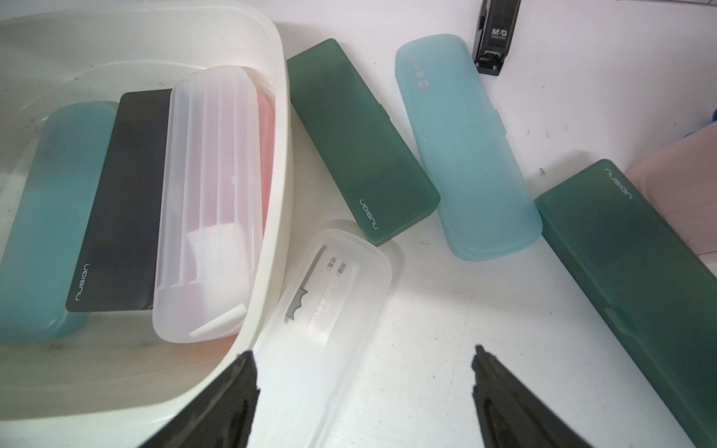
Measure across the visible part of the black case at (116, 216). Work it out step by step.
True size ≈ 19.6 cm
Edge pixels: (108, 311), (127, 92)
Size in the image = √((127 - 108)² + (311 - 92)²) = 220 px
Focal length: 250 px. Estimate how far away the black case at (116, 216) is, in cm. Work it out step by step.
Distance from the camera = focal length × true size / size in the image = 250 × 19.6 / 220 = 22.3 cm
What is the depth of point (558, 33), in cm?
27.1
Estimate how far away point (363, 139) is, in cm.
22.4
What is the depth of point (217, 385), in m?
0.077
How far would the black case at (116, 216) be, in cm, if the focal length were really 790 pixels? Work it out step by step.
Distance from the camera = focal length × true size / size in the image = 790 × 19.6 / 220 = 70.4 cm
